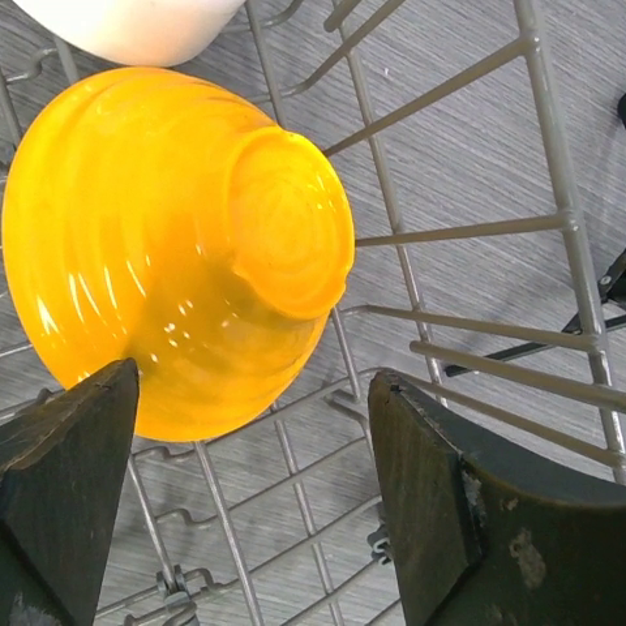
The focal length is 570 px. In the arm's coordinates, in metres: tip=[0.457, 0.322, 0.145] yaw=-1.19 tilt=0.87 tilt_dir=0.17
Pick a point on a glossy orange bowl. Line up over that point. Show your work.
Glossy orange bowl: at (179, 228)
Going straight down, the gripper lands at: (242, 373)
Offset right in the image: about -0.018 m
Offset up in the image: about 0.038 m
Image right, in the arm's axes = (cos(yaw), sin(yaw)) = (cos(-1.19), sin(-1.19)) = (0.372, -0.928)
Image up, in the arm's axes = (-sin(yaw), cos(yaw)) = (0.928, 0.372)
Move = offset right * image right + offset up * image up = -0.018 * (0.372, -0.928) + 0.038 * (0.928, 0.372) = (0.029, 0.031) m
New position = tip + move = (0.457, 0.322) + (0.029, 0.031) = (0.486, 0.353) m
Length of the move = sqrt(0.029^2 + 0.031^2) = 0.042 m
Lined up before the move (within 0.02 m)? 0.042 >= 0.02, so no
